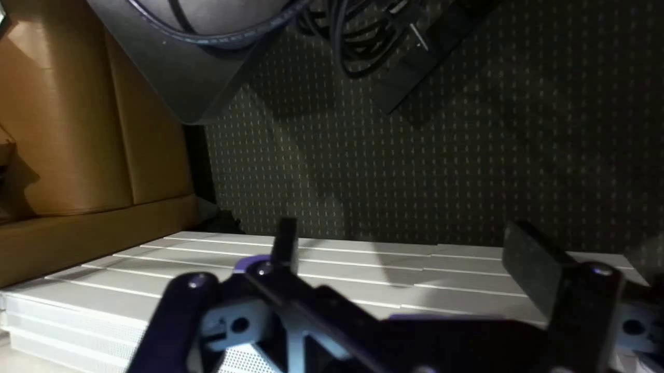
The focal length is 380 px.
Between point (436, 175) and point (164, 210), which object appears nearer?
point (436, 175)

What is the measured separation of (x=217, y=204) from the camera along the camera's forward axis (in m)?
1.269

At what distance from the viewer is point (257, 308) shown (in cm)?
11.3

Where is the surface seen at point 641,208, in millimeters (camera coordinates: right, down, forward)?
(620, 41, 766)

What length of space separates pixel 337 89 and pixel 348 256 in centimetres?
47.4

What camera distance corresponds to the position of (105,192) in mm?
940

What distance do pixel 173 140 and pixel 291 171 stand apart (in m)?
0.366

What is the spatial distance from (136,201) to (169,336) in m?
1.049

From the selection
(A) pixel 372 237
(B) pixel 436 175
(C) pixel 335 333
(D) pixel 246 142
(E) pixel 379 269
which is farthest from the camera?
(D) pixel 246 142

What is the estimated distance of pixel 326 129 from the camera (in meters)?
1.049

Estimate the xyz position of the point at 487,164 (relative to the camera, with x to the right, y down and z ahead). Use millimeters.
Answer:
(356, -55, 881)

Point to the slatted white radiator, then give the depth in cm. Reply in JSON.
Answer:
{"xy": [353, 266], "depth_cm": 70.9}

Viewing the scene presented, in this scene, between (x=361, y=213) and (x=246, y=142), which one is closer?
(x=361, y=213)

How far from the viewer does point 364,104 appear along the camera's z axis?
989 millimetres

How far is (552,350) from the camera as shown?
76mm

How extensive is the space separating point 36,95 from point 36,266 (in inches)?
15.14

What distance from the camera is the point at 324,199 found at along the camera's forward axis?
1088 mm

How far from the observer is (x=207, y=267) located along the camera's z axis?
783mm
